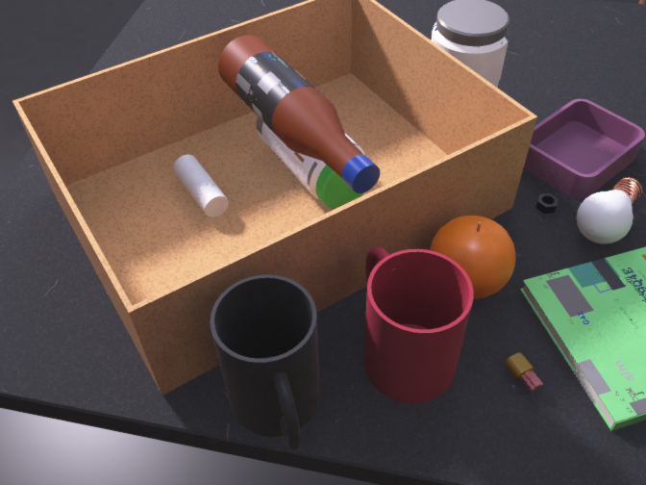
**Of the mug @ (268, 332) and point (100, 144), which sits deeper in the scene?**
point (100, 144)

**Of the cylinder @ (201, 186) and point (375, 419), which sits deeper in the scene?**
the cylinder @ (201, 186)

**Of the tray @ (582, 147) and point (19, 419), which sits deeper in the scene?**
point (19, 419)

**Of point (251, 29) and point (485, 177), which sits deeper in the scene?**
point (251, 29)

